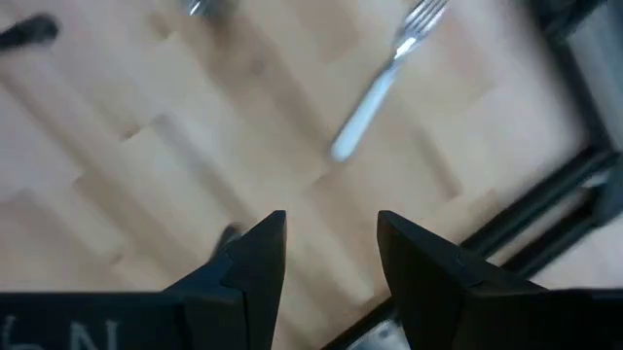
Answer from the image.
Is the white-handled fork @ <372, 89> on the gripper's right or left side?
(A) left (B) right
B

